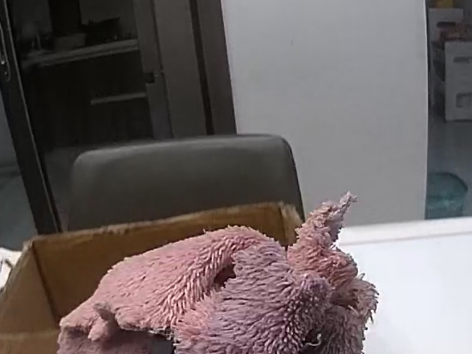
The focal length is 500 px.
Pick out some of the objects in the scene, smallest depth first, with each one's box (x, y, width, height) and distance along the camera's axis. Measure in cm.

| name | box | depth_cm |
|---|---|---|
| gray chair | [66, 135, 237, 95] | 76.6 |
| teal trash bin | [425, 172, 43, 47] | 180.7 |

